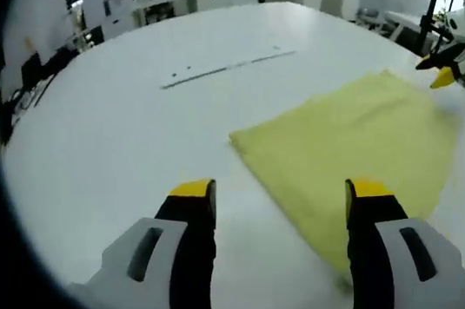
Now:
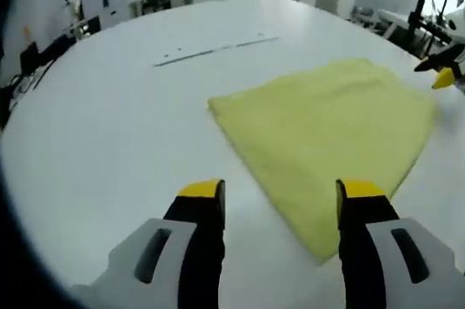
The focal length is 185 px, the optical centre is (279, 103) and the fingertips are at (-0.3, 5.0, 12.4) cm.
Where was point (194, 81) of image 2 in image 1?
[209, 107]
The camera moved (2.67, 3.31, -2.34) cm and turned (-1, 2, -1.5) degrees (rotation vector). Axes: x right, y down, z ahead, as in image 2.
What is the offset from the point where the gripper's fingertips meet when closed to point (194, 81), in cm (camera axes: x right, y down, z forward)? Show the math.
Match in image 1: (209, 107)
Lens distortion: too large to triangulate
Depth by eye ~ 27.3 cm
Right of the camera ~ -13.6 cm
Down from the camera ~ -3.6 cm
From the fingertips = (right, down, depth) - fingertips = (-13.6, -3.6, 27.3) - (-0.3, 5.0, 12.4) = (-13.3, -8.6, 14.9) cm
If I closed now, would that point be between the fingertips? no
